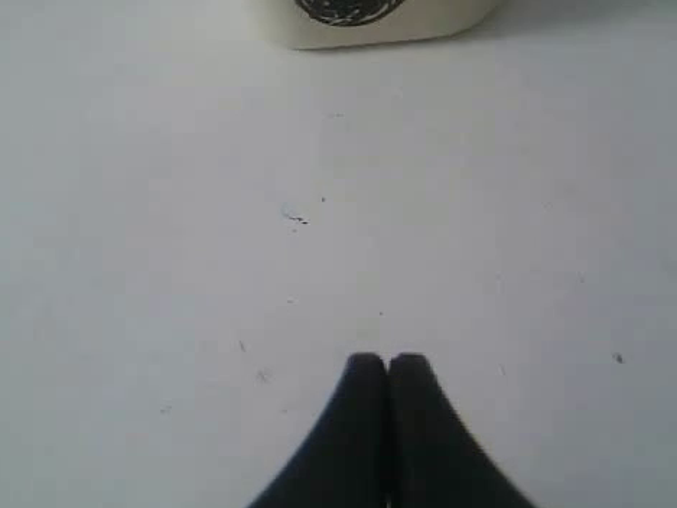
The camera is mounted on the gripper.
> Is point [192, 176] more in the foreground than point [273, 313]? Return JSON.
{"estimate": false}
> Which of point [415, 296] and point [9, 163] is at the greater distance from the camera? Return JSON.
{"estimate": "point [9, 163]"}
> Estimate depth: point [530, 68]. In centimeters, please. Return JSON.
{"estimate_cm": 37.6}
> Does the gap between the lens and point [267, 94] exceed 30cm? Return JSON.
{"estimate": true}
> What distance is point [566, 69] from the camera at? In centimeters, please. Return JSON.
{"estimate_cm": 37.1}
